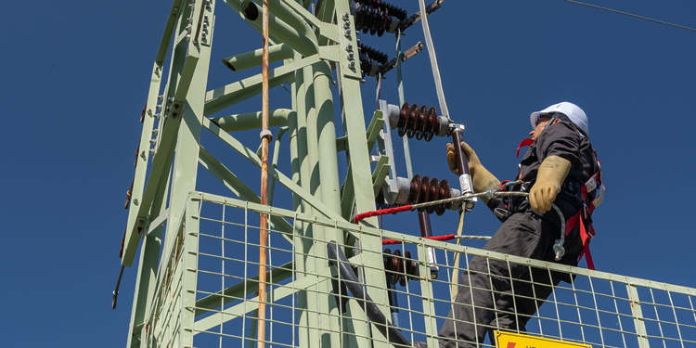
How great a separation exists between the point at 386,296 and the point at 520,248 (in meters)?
0.97

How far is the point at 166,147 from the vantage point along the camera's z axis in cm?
718

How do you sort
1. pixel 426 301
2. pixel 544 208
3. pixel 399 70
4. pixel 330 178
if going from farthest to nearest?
pixel 399 70 > pixel 330 178 > pixel 544 208 > pixel 426 301

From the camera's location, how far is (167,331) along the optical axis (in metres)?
4.86

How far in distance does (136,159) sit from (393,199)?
2702 millimetres

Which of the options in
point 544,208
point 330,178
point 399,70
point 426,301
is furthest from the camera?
point 399,70

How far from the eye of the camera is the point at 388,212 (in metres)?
5.86

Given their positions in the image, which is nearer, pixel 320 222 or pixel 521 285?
pixel 320 222

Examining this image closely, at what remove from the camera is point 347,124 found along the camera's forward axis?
22.4 feet

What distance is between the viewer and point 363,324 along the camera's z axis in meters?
6.11

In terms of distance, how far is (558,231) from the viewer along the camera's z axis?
6070 mm

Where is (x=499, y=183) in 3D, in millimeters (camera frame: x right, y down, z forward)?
(1269, 78, 7480)

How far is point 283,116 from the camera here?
8023 mm

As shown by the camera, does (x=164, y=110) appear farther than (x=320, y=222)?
Yes

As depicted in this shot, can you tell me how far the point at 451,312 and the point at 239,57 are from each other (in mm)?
3261

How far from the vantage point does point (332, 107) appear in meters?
7.51

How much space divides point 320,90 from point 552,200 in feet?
8.37

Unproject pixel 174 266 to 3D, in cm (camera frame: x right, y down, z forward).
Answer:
(-96, 51, 493)

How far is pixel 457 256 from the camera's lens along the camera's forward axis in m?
5.56

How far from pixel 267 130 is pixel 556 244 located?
81.1 inches

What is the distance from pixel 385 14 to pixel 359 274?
15.1ft

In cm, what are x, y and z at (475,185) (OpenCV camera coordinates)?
(109, 10, 766)

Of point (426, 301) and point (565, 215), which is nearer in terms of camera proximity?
point (426, 301)
